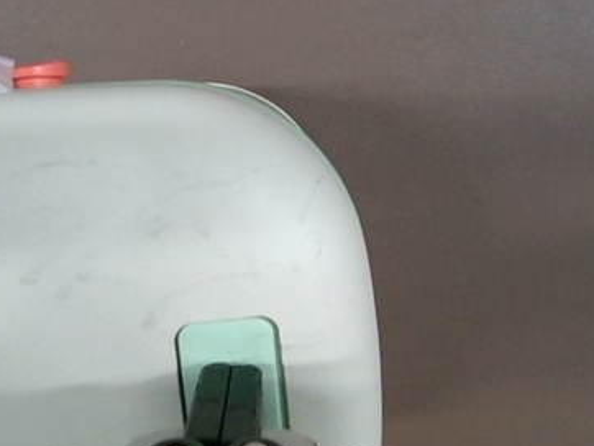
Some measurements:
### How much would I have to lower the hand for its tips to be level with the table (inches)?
Approximately 7.2 inches

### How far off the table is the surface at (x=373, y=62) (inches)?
Approximately 0.0 inches

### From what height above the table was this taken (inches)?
Approximately 12.9 inches

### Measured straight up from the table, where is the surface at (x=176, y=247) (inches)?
Approximately 7.2 inches

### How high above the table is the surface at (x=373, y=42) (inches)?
Approximately 0.0 inches

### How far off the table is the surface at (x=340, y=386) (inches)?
Approximately 7.1 inches

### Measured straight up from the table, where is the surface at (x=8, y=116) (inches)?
Approximately 6.7 inches

